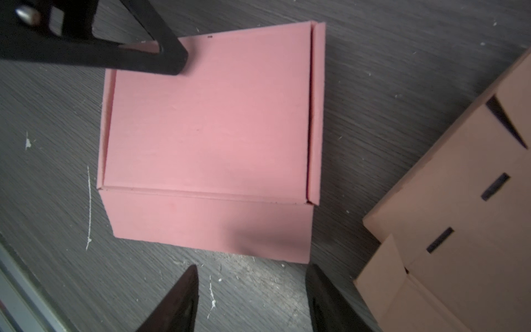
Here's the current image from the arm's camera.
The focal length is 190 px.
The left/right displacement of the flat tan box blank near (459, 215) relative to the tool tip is 13.5 centimetres to the right.
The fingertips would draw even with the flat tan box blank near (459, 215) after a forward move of 3.1 centimetres.
